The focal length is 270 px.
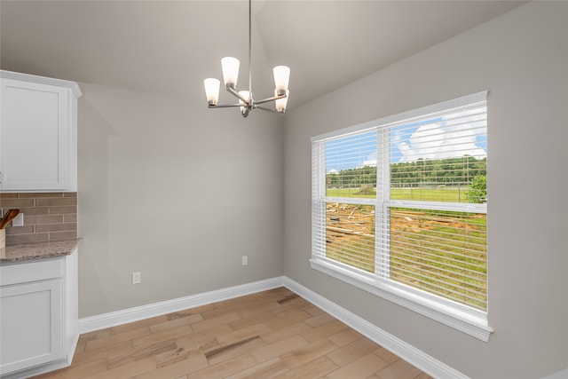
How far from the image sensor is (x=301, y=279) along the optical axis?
3.57 m

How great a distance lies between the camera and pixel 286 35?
260 cm

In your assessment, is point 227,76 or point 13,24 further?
point 13,24

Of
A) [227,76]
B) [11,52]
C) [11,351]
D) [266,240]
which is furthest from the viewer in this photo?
[266,240]

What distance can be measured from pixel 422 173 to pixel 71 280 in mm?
3111

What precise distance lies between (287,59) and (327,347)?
283 cm

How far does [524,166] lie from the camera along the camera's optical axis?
162 centimetres

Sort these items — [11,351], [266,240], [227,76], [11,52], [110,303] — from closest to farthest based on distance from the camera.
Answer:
[227,76], [11,351], [11,52], [110,303], [266,240]

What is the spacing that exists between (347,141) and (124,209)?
2.46m

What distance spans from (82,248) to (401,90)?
331 centimetres

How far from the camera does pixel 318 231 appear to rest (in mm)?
3328

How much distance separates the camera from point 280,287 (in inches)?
150

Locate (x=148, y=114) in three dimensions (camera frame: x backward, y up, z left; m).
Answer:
(-2.97, 0.81, 1.47)

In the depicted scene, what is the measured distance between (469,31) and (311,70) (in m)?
1.40

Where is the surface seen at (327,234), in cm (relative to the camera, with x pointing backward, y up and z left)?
(-323, -53, -51)

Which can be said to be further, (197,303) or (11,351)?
(197,303)

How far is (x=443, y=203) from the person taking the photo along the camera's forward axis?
2066mm

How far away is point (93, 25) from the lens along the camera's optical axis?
7.53ft

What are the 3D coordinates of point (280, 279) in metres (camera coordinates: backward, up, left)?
(-3.86, -1.26, 0.06)

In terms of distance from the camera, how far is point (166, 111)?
10.0 feet

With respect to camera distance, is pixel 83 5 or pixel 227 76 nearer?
pixel 227 76

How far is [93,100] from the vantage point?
2.72 metres

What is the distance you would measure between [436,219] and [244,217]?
2238 millimetres
